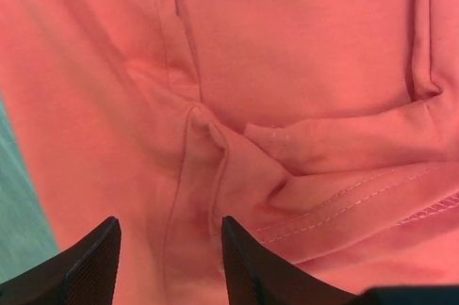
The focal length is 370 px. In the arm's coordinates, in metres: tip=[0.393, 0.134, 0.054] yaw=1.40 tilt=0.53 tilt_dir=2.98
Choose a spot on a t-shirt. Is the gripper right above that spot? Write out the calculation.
T-shirt: pixel (290, 91)
Spot straight below the gripper: (172, 203)
Error right in the picture ≈ 0.052 m
Error up in the picture ≈ 0.049 m
Picture right, in the arm's axes = (cos(yaw), sin(yaw)) = (cos(1.40), sin(1.40)) = (0.170, 0.985)
Picture up, in the arm's axes = (-sin(yaw), cos(yaw)) = (-0.985, 0.170)
Move = error right × picture right + error up × picture up = 0.052 × (0.170, 0.985) + 0.049 × (-0.985, 0.170) = (-0.039, 0.060) m
Target = tip + move = (0.393, 0.134) + (-0.039, 0.060) = (0.354, 0.194) m
Length of the move = √((-0.039)² + 0.060²) = 0.072 m
Lined up (within 0.02 m)? 0.072 ≥ 0.02, so no
